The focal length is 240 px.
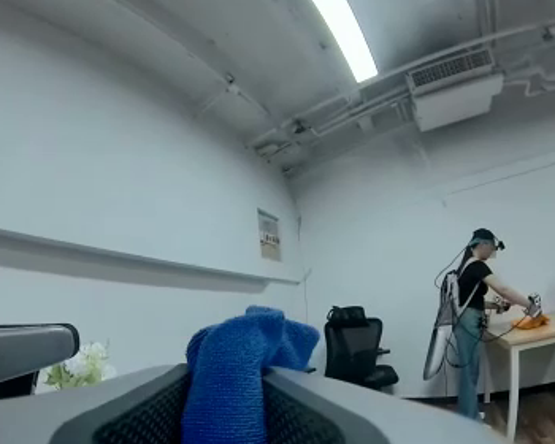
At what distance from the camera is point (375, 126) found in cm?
266.8

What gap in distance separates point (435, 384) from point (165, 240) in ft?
8.49

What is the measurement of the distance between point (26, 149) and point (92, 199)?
1.493ft

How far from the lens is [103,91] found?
4.176 feet

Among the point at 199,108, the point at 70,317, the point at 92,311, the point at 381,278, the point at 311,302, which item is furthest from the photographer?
the point at 311,302

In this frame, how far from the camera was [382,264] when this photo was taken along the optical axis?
94.07 inches

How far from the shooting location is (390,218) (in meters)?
2.45

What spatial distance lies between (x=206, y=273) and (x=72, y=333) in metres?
1.78

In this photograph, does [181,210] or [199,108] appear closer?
[181,210]

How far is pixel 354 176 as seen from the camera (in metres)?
2.74

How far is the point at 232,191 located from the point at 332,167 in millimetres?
1375

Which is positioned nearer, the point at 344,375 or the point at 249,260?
the point at 344,375

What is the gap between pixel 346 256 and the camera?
260.4 centimetres

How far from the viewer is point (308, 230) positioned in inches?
114.51

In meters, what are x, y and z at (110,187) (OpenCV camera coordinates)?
(-0.953, -0.223, 1.176)

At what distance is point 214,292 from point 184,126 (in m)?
1.40

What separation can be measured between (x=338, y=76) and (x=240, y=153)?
1175 mm

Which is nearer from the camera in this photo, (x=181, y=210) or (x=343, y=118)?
(x=181, y=210)

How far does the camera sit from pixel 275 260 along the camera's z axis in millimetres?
2393

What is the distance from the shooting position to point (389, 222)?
2443 mm

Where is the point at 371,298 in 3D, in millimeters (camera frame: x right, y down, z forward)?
(983, 760, 2349)

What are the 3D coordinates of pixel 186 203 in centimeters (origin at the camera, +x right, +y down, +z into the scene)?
(-64.8, -14.2, 163.6)

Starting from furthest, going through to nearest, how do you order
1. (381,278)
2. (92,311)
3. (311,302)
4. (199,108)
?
(311,302) → (381,278) → (199,108) → (92,311)
